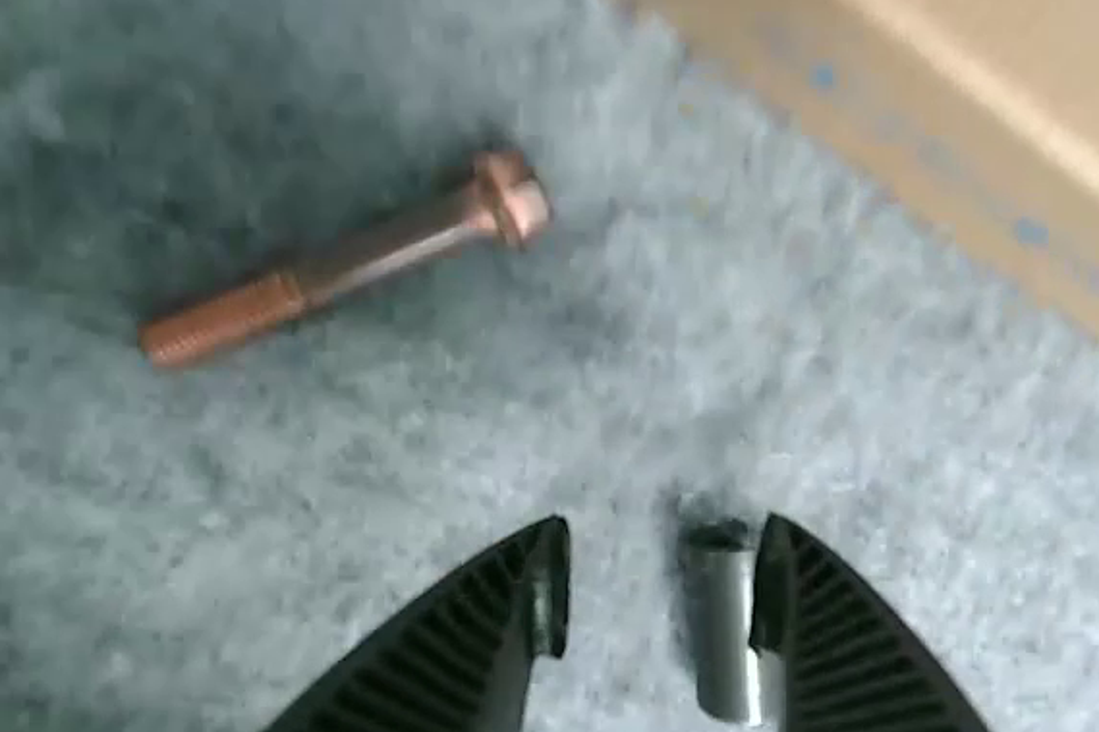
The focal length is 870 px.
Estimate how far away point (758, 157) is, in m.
0.164
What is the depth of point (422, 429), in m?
0.160
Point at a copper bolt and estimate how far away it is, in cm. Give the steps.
Pixel: (503, 203)
Edges: (172, 366), (538, 182)
Span in pixels = √((538 - 172)² + (366 - 182)²) = 410 px
Real span ≈ 7.0 cm
Depth = focal length × real span / span in pixels = 870 × 7.0 / 410 = 14.9 cm
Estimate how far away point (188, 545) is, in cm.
15.7
